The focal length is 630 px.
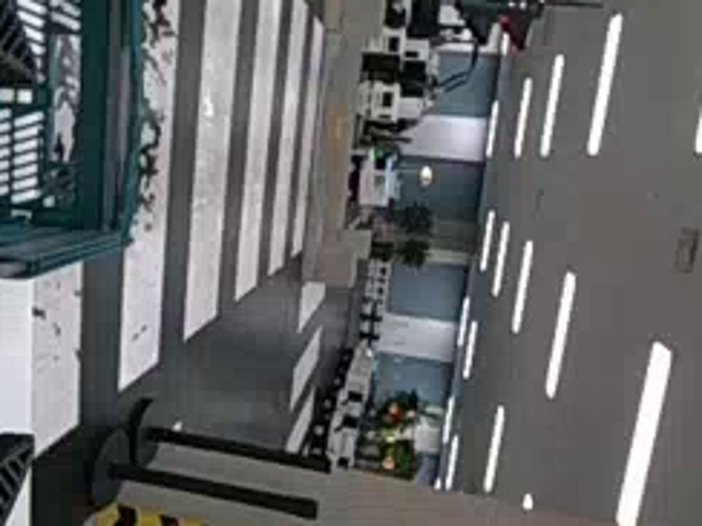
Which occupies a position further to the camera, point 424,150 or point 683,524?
point 424,150

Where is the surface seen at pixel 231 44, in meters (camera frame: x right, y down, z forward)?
(-0.659, -1.201, 3.350)

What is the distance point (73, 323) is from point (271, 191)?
2803mm

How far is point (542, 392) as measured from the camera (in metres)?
6.900

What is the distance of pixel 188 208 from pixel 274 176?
72.78 inches

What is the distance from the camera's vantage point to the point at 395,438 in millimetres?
10723

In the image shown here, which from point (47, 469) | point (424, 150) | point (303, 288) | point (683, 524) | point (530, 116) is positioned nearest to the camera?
point (47, 469)

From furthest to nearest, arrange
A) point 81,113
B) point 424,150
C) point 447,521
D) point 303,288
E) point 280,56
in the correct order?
point 424,150 → point 303,288 → point 280,56 → point 447,521 → point 81,113

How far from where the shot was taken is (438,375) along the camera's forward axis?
570.30 inches

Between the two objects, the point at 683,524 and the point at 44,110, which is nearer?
the point at 44,110

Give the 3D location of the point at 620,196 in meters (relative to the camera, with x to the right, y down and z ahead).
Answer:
(2.113, -0.531, 5.283)

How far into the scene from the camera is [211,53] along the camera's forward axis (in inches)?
120.65

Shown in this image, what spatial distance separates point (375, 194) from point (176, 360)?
20.925ft

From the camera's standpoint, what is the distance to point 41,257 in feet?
1.088

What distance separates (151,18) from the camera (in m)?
2.344

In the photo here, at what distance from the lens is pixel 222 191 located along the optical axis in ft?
11.641

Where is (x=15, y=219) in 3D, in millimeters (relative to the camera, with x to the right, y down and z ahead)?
(-245, -32, 427)

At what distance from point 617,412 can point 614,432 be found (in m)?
0.142

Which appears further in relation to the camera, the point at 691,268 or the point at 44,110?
the point at 691,268

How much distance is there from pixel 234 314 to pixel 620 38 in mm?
4280

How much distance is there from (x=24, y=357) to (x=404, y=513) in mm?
2553

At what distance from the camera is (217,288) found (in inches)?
144.71

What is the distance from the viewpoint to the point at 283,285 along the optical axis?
5.821m
